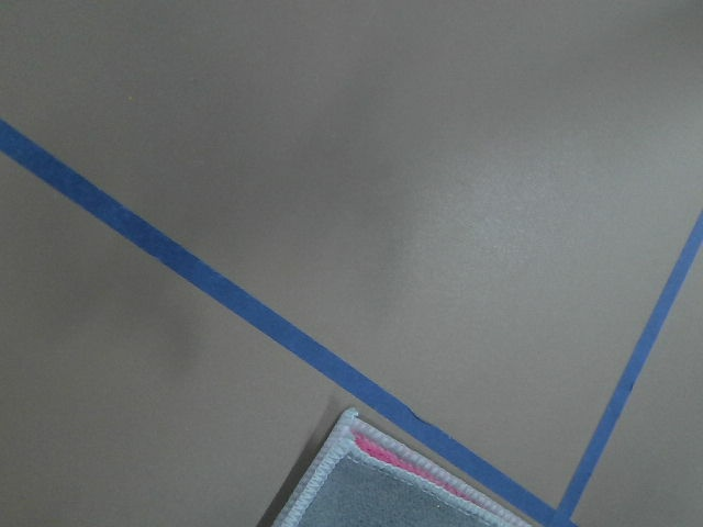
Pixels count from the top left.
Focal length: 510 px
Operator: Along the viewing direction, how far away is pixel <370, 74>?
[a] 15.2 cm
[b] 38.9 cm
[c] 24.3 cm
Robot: c
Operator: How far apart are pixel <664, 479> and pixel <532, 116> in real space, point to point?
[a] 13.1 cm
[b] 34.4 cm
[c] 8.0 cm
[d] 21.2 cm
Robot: d
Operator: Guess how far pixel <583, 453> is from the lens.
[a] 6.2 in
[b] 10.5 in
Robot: b
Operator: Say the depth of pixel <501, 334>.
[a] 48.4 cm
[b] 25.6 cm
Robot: b
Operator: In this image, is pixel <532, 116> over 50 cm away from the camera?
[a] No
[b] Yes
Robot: a
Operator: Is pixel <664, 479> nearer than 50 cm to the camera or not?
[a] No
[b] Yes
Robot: b
